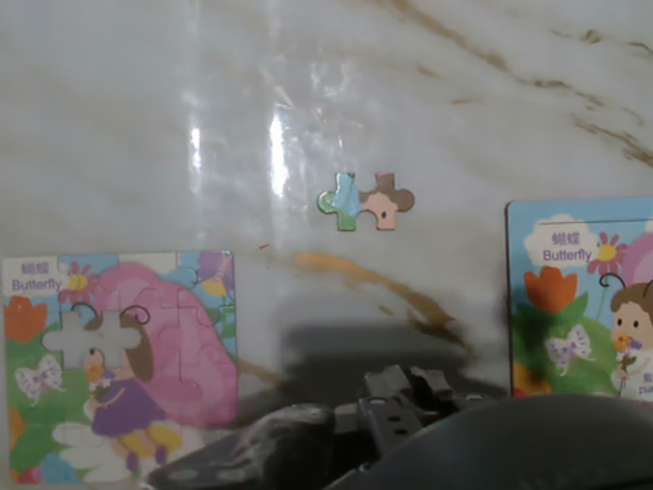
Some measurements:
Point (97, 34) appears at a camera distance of 0.32 m.
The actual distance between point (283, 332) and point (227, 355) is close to 0.03 m.
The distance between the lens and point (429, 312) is 0.33 m.
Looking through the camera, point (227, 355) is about 0.33 m away.
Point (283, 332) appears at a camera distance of 0.33 m.
